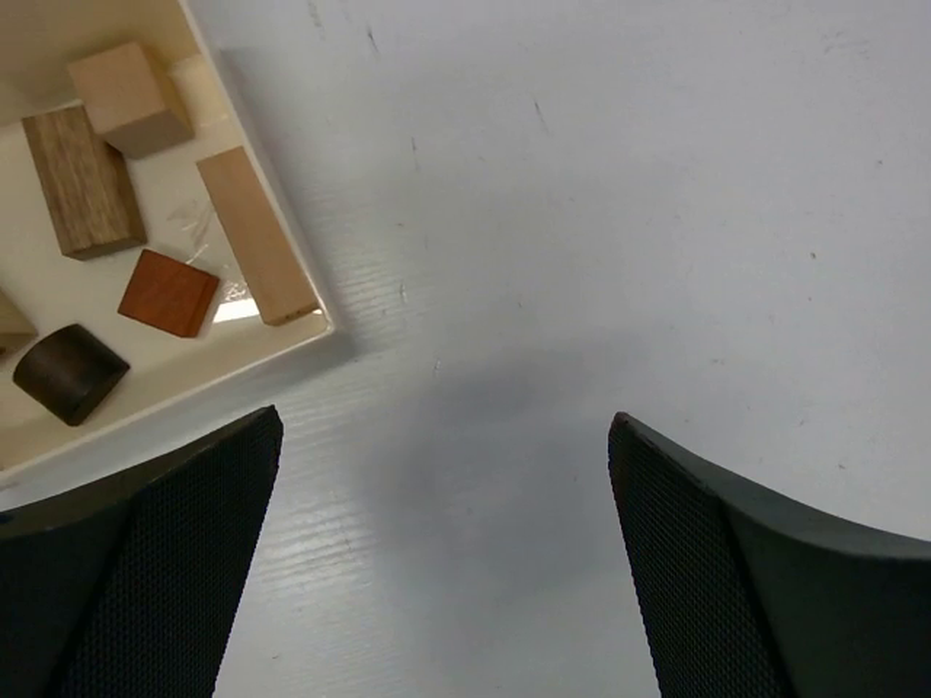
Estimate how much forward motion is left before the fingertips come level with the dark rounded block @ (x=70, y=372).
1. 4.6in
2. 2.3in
2. 2.3in

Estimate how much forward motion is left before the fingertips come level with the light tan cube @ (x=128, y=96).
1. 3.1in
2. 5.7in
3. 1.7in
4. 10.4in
2. 5.7in

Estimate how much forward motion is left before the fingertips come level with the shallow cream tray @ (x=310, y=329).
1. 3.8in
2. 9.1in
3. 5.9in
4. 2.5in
1. 3.8in

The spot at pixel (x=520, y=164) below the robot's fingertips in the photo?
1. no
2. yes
1. no

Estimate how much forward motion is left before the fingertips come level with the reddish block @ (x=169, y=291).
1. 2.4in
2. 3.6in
2. 3.6in

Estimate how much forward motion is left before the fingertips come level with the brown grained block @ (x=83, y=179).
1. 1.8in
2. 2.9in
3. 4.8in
3. 4.8in

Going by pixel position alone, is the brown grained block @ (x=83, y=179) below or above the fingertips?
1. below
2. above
2. above

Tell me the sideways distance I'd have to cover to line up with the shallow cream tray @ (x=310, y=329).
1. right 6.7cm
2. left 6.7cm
2. left 6.7cm

